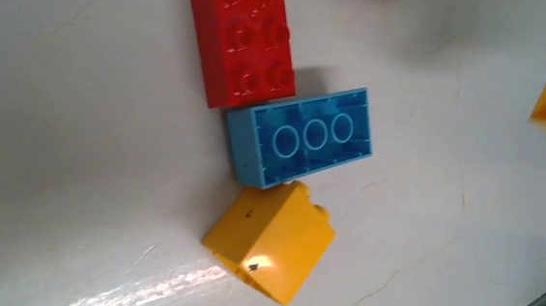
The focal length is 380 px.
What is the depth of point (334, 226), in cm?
20.4
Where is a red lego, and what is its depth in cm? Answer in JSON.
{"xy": [238, 4], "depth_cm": 13.7}
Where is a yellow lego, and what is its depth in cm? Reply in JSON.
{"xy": [273, 236], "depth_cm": 14.3}
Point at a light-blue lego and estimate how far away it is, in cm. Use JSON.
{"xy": [288, 141], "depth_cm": 15.6}
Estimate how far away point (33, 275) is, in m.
0.130
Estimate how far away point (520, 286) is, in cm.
33.6
